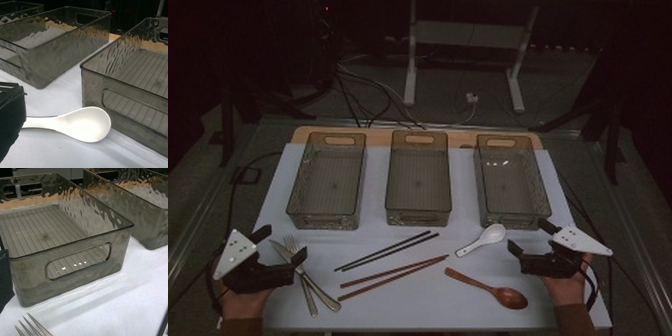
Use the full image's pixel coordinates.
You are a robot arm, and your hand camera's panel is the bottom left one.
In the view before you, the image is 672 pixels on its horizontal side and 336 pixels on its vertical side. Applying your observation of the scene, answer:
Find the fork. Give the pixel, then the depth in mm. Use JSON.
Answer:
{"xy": [37, 335], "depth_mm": 184}

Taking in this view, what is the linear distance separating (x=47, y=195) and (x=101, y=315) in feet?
1.01

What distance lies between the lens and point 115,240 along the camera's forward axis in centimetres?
21.5

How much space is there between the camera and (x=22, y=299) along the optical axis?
19.9 cm

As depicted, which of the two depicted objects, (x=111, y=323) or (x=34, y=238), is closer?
(x=111, y=323)

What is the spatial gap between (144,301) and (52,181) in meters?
0.32

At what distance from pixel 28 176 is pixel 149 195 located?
0.30 m

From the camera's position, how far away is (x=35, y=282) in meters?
0.19

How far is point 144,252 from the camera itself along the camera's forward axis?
0.30 meters

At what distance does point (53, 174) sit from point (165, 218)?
25.3 centimetres

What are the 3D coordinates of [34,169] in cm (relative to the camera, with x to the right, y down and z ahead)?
(-45.0, -75.2, 157.9)

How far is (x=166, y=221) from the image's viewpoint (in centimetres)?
27.5

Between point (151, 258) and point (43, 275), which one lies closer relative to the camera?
point (43, 275)

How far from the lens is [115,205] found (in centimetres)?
35.4

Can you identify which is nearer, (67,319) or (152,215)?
(67,319)

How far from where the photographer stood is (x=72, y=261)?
0.27 m

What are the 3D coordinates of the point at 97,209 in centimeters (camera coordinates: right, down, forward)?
(2.2, -6.8, 28.4)

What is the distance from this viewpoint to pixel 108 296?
22.7 cm
